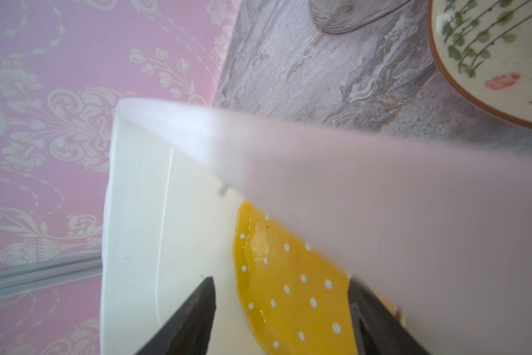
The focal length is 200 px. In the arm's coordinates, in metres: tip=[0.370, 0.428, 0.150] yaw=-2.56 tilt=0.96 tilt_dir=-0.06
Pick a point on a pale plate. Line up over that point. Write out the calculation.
Pale plate: at (496, 41)
Where the gripper would land: (385, 236)
Error right in the image ≈ 0.073 m
Error up in the image ≈ 0.131 m
Image right, in the arm's axes = (cos(yaw), sin(yaw)) = (cos(-2.56), sin(-2.56)) = (-0.836, -0.549)
Image up, in the arm's axes = (-sin(yaw), cos(yaw)) = (0.549, -0.836)
Move = error right × image right + error up × image up = 0.073 × (-0.836, -0.549) + 0.131 × (0.549, -0.836) = (0.011, -0.150) m
Goal = tip + move = (0.370, 0.428) + (0.011, -0.150) = (0.381, 0.278) m
Length of the move = √(0.011² + (-0.150)²) = 0.150 m
Lined up before moving (within 0.02 m)? 0.150 ≥ 0.02, so no
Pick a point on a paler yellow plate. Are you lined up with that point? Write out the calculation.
Paler yellow plate: at (293, 286)
Where the gripper would land: (385, 236)
Error right in the image ≈ -0.082 m
Error up in the image ≈ -0.060 m
Image right, in the arm's axes = (cos(yaw), sin(yaw)) = (cos(-2.56), sin(-2.56)) = (-0.836, -0.549)
Image up, in the arm's axes = (-sin(yaw), cos(yaw)) = (0.549, -0.836)
Move = error right × image right + error up × image up = -0.082 × (-0.836, -0.549) + (-0.060) × (0.549, -0.836) = (0.036, 0.095) m
Goal = tip + move = (0.370, 0.428) + (0.036, 0.095) = (0.406, 0.523) m
Length of the move = √(0.036² + 0.095²) = 0.102 m
Lined up (within 0.02 m)? 0.102 ≥ 0.02, so no
